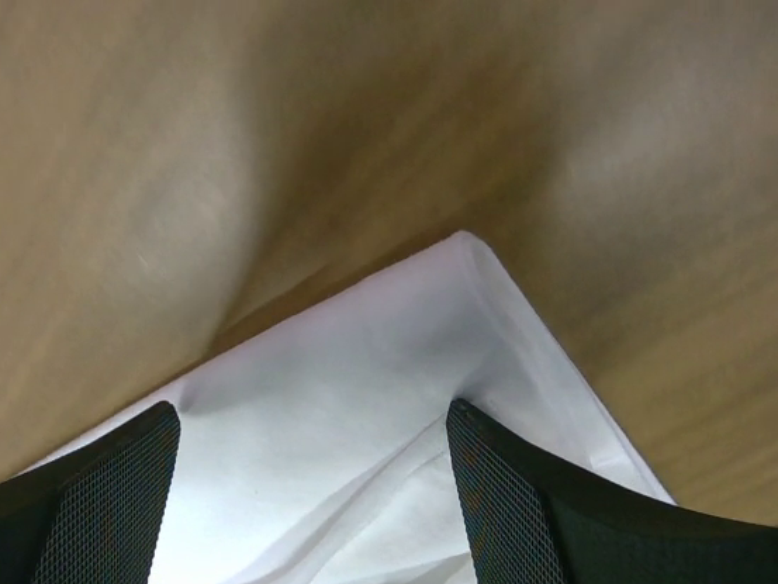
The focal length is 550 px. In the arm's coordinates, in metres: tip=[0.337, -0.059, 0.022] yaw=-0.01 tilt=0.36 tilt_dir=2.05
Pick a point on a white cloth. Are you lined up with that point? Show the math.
White cloth: pixel (314, 548)
Where the gripper would land: (309, 413)
Error right in the image ≈ 0.001 m
Error up in the image ≈ -0.047 m
Image right, in the arm's axes = (cos(yaw), sin(yaw)) = (cos(-0.01), sin(-0.01)) = (1.000, -0.010)
Image up, in the arm's axes = (-sin(yaw), cos(yaw)) = (0.010, 1.000)
Move = error right × image right + error up × image up = 0.001 × (1.000, -0.010) + (-0.047) × (0.010, 1.000) = (0.001, -0.047) m
Target = tip + move = (0.337, -0.059) + (0.001, -0.047) = (0.338, -0.106) m
Distance to move = √(0.001² + (-0.047)²) = 0.047 m
Lined up (within 0.02 m)? 0.047 ≥ 0.02, so no
